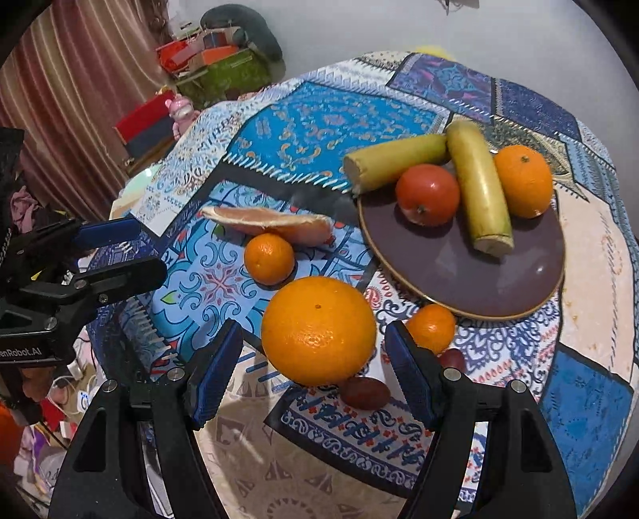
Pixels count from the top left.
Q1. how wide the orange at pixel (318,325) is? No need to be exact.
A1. 2 inches.

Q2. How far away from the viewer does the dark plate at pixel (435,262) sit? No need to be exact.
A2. 7 inches.

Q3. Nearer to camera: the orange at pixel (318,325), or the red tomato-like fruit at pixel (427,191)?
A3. The orange.

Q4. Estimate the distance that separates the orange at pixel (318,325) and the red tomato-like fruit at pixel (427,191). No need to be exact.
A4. 5 inches.

